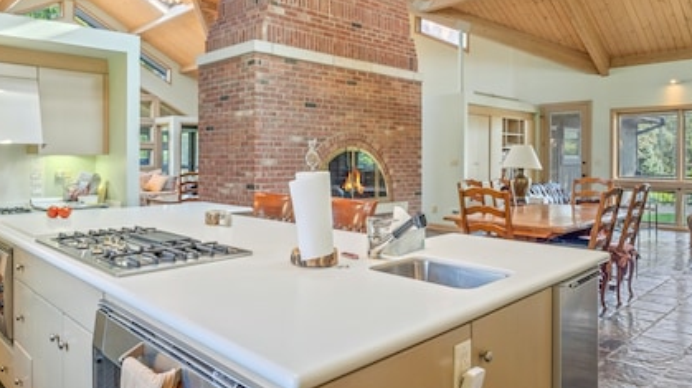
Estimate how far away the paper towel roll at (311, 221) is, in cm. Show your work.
Edge pixels: (308, 171), (316, 259)
Actual size ≈ 27.9 cm
Size in pixels = √((316 - 308)² + (259 - 171)²) = 88 px
Focal length ≈ 510 px
Depth = focal length × actual size / size in pixels = 510 × 27.9 / 88 = 161.7 cm
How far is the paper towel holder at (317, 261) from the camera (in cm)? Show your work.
Edge pixels: (290, 257), (338, 260)
Actual size ≈ 15.8 cm
Size in pixels = √((338 - 290)² + (260 - 257)²) = 48 px
Depth = focal length × actual size / size in pixels = 510 × 15.8 / 48 = 167.9 cm
